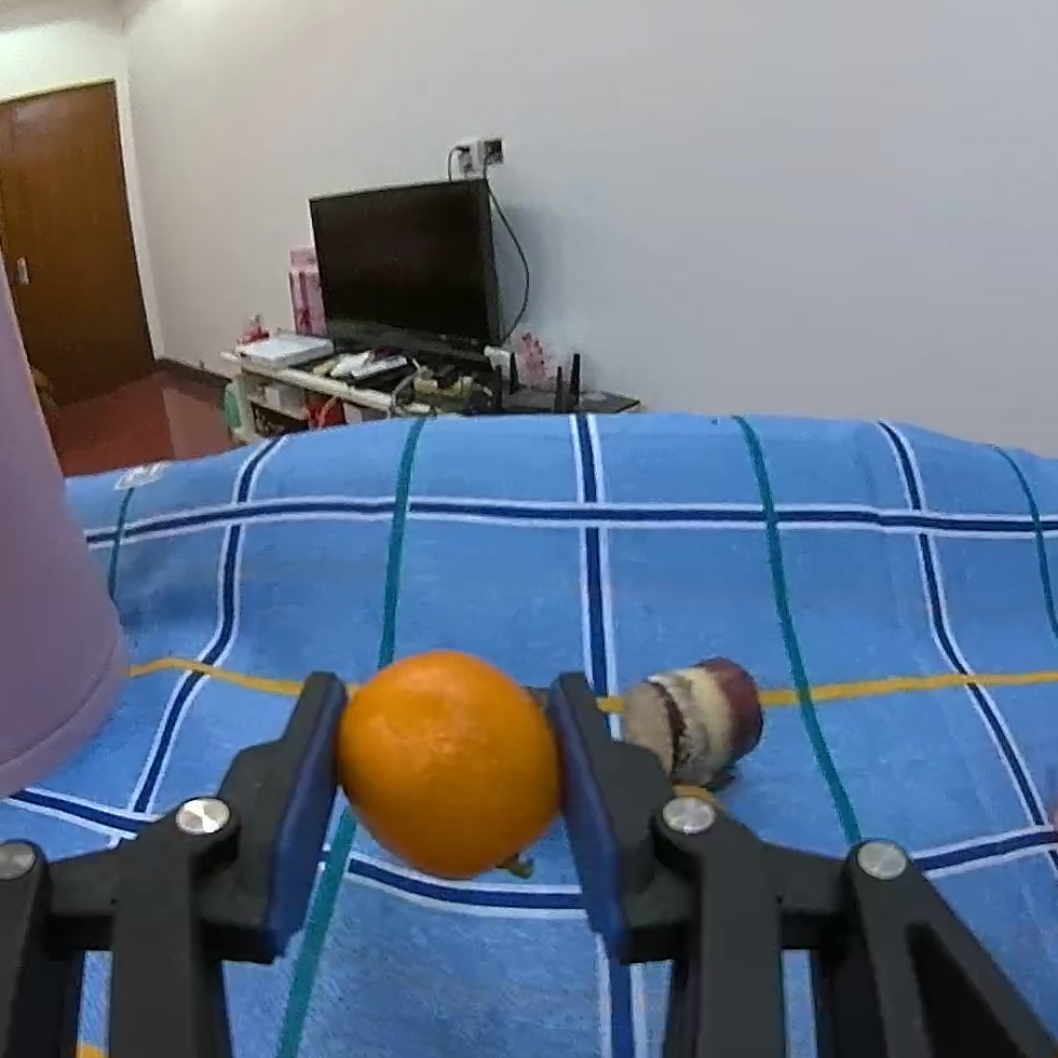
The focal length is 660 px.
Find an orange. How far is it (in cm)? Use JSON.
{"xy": [449, 758], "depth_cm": 9.4}
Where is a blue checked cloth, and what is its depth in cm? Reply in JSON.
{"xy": [455, 1035], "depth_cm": 12.2}
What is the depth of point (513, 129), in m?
1.482
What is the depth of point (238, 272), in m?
2.834
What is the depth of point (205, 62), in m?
2.433
